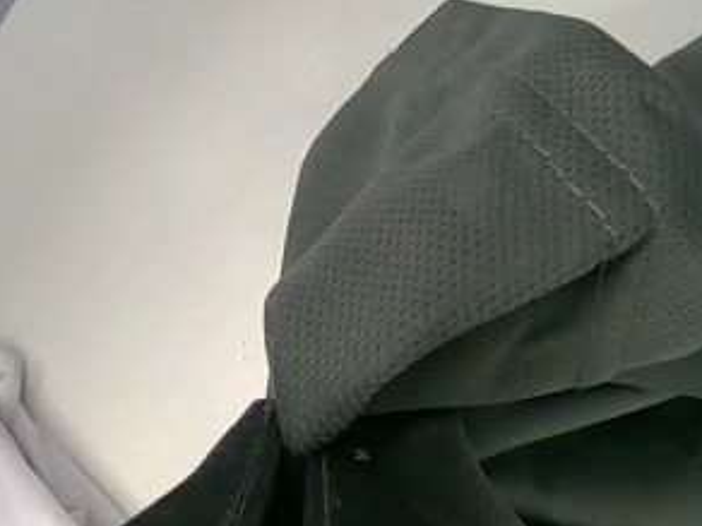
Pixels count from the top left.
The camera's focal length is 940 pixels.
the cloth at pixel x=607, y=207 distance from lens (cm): 11.8
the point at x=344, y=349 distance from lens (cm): 12.0
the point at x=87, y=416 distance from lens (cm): 45.4
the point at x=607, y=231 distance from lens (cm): 11.7
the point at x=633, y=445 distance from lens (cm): 27.7
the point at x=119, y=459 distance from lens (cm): 44.6
